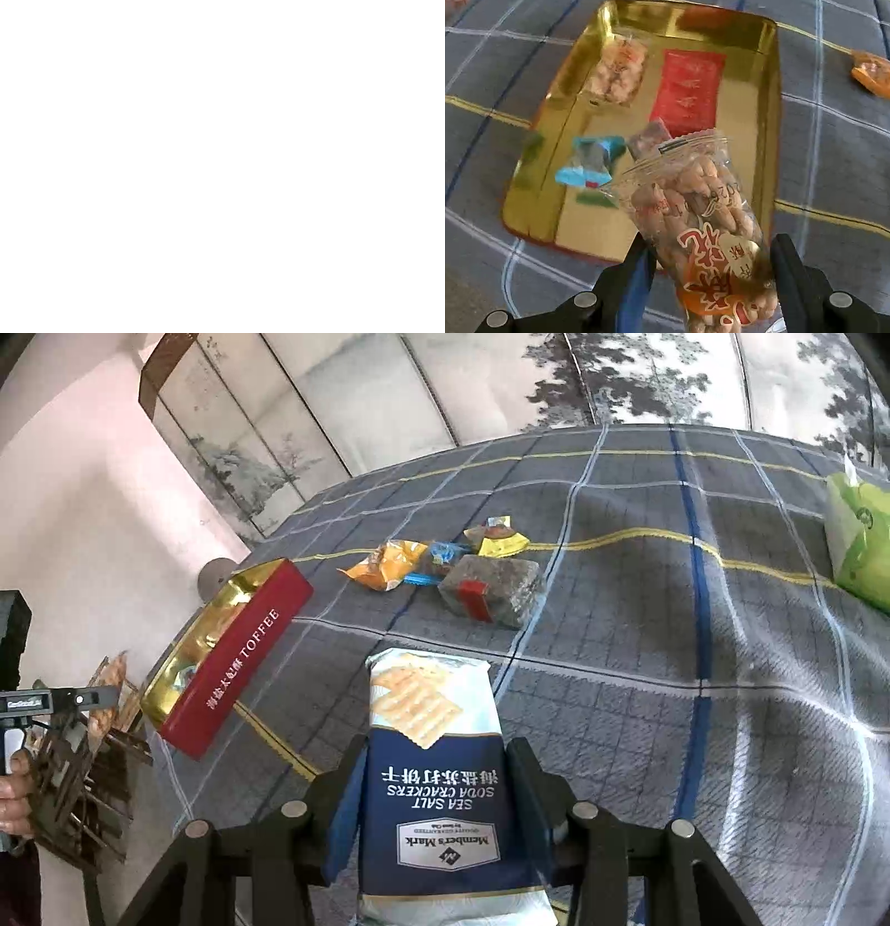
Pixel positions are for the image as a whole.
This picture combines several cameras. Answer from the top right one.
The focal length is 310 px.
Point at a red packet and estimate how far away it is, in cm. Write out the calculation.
Location: (687, 90)
Edges: (658, 89), (717, 98)
Size in the image = sqrt((717 - 658)^2 + (98 - 89)^2) = 60 px
Physical size: about 5.1 cm
Distance = focal length * physical size / size in the image = 310 * 5.1 / 60 = 26.4 cm
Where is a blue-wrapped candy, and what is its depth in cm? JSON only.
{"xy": [587, 160], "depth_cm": 20.9}
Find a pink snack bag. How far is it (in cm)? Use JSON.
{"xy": [617, 69], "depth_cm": 25.7}
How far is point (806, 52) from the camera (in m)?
0.32
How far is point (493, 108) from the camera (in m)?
0.25
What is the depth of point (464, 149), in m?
0.23
